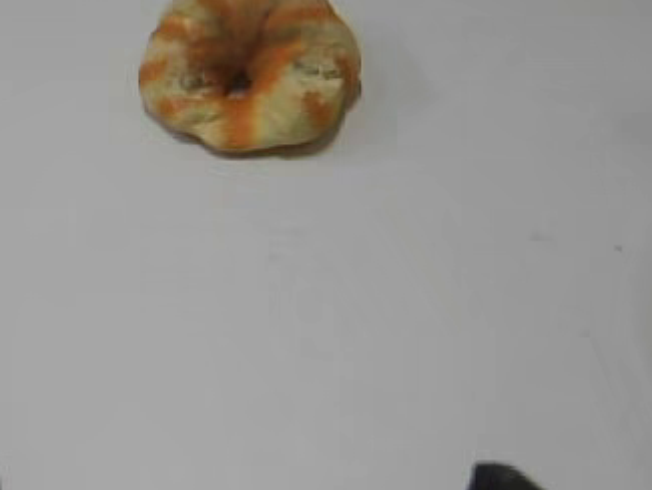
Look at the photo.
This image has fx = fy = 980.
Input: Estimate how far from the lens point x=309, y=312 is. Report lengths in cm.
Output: About 39.9 centimetres.
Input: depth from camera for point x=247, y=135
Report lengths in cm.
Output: About 44.8 centimetres.
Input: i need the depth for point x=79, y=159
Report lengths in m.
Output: About 0.445 metres.
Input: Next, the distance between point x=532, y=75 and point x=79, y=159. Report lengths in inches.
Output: About 8.9 inches.
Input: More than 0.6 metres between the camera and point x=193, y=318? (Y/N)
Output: N.
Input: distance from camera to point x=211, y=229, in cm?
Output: About 42.4 centimetres.
